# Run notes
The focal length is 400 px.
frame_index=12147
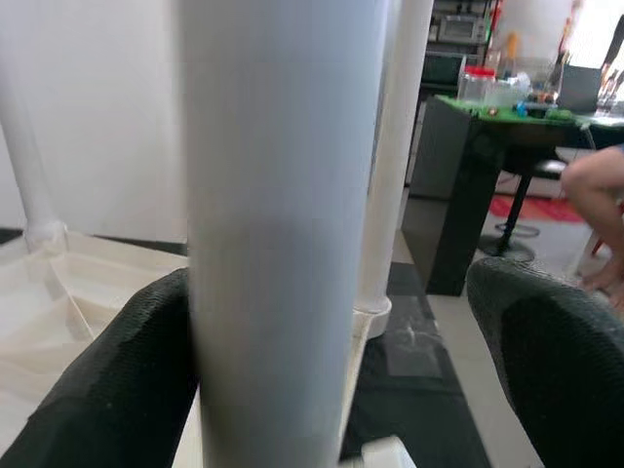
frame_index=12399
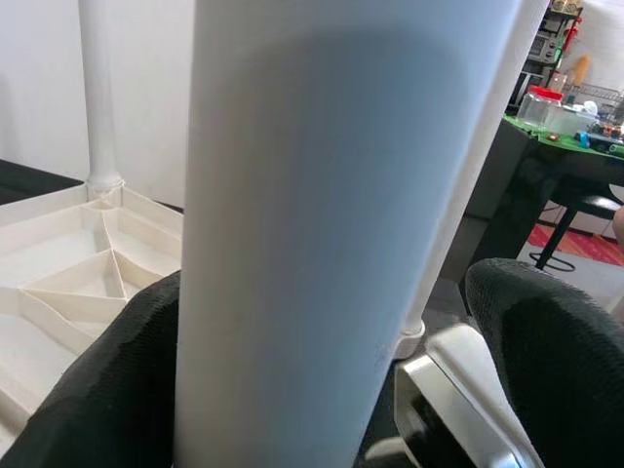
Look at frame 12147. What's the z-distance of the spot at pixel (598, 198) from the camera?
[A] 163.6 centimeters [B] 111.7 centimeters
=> [B]
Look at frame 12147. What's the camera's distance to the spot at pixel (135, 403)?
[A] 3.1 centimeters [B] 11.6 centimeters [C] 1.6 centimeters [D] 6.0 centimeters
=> [D]
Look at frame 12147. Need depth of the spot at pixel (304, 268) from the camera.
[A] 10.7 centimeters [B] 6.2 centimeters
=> [B]
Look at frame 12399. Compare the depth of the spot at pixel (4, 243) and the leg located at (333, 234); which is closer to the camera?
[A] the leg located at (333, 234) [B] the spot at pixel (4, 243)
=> [A]
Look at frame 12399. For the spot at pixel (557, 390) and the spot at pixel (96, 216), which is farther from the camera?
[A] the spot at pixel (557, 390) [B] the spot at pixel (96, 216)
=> [B]
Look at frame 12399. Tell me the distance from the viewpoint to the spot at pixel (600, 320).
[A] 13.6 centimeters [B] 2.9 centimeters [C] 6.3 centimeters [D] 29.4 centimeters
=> [C]
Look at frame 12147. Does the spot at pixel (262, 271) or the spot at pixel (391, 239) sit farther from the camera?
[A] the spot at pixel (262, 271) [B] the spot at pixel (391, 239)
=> [B]
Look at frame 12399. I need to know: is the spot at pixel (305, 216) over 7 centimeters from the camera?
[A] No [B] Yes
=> [A]
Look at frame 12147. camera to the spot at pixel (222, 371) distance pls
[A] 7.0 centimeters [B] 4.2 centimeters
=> [A]
